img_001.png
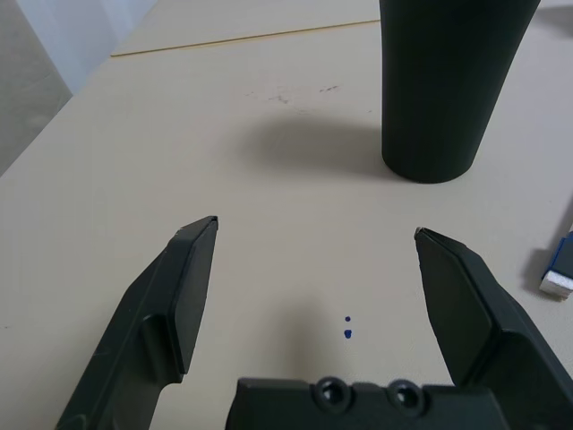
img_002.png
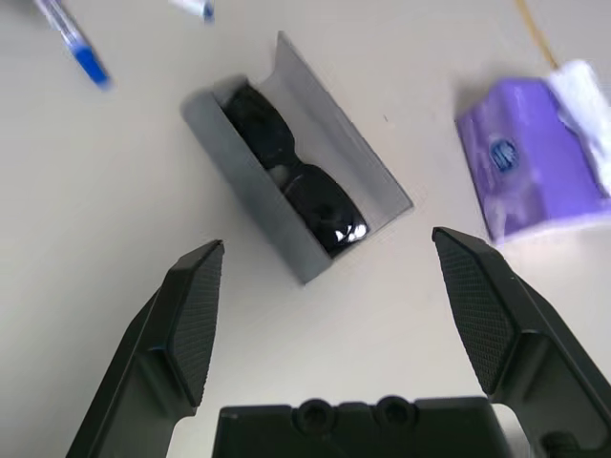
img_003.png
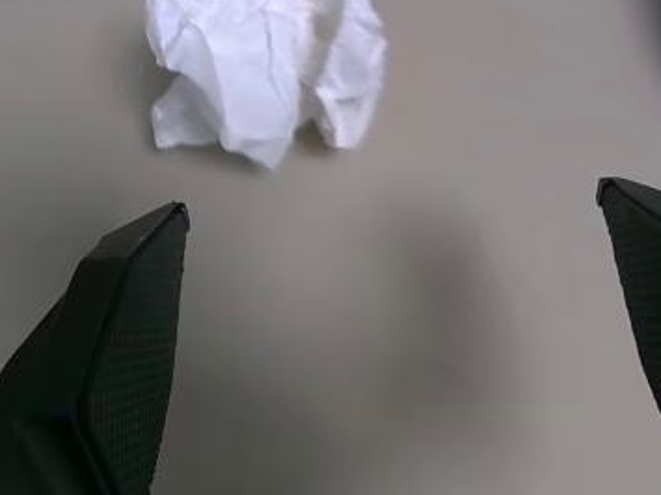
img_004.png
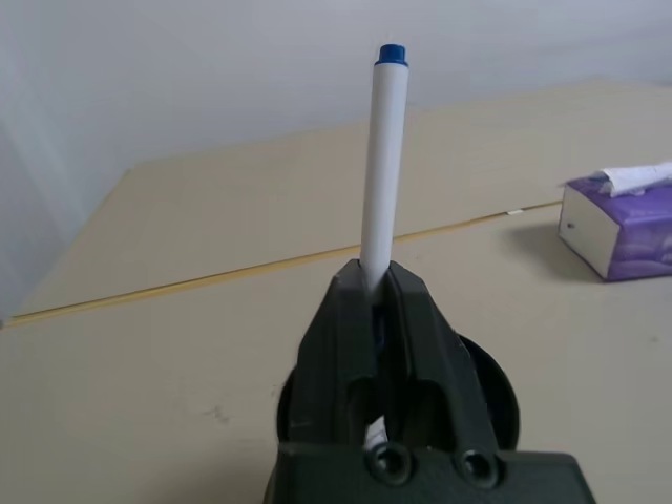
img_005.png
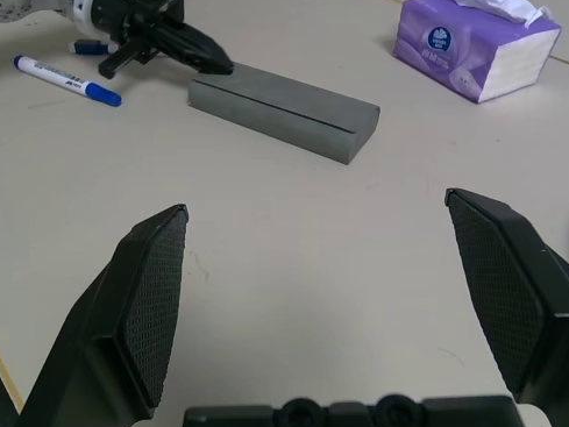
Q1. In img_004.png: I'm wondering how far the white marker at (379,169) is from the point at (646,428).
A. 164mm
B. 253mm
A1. B. 253mm

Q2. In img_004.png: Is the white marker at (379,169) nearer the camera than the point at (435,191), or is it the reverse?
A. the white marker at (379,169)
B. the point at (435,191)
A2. A. the white marker at (379,169)

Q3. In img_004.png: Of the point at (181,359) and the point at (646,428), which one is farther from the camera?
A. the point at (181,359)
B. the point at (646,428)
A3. A. the point at (181,359)

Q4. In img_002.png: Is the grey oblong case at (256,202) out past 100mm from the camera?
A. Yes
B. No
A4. A. Yes

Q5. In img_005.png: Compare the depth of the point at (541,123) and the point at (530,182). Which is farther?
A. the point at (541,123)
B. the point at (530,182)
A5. A. the point at (541,123)

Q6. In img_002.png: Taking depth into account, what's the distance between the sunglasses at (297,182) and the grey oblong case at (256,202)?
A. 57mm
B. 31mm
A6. B. 31mm

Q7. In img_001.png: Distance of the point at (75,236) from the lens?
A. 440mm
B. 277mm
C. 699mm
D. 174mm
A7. B. 277mm

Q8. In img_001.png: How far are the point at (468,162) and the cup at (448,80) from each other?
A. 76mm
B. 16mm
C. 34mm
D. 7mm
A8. A. 76mm

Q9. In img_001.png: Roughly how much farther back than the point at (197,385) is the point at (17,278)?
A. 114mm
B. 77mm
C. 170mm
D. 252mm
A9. B. 77mm

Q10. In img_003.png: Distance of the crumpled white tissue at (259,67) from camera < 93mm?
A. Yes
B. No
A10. B. No

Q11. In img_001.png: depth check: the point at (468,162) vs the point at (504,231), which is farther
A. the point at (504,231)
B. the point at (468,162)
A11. B. the point at (468,162)

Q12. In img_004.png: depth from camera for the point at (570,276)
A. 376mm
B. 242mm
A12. A. 376mm

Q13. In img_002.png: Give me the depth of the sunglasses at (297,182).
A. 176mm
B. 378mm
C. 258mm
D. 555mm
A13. C. 258mm

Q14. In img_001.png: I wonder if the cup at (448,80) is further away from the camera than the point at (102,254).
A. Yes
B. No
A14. B. No

